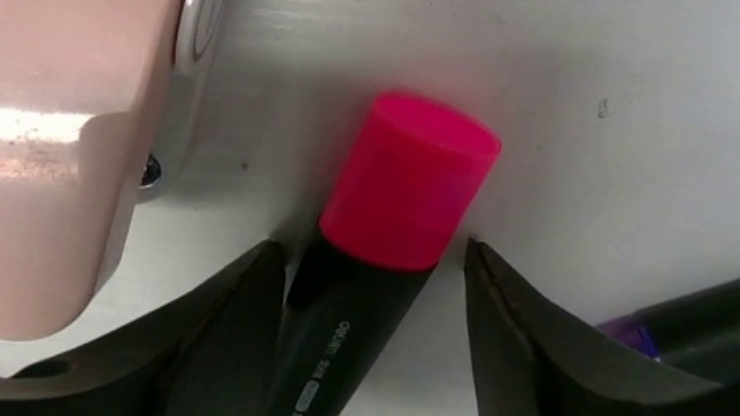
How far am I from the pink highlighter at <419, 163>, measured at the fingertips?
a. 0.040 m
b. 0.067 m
a
